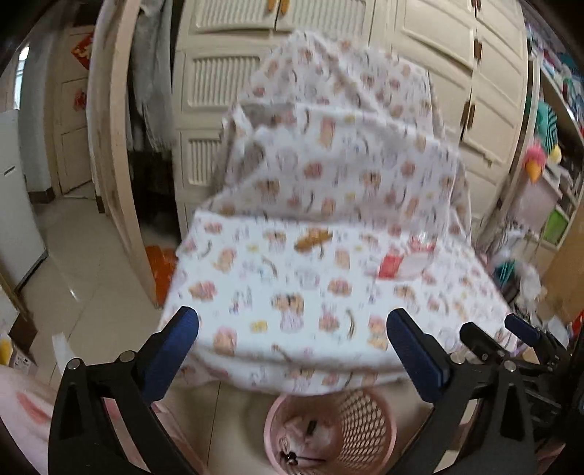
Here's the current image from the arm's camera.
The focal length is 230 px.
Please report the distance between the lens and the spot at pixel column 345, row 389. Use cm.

25.8 centimeters

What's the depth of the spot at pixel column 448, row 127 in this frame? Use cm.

55.2 centimeters

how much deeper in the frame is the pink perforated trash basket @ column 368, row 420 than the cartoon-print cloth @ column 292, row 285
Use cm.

6.8 centimeters

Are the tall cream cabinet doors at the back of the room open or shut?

The cabinet doors are shut.

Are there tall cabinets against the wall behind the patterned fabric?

Yes, tall cream-coloured cabinets stand behind it.

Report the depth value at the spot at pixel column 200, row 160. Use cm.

59.6 centimeters

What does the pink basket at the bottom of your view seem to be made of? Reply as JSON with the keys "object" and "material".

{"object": "pink basket", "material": "plastic"}

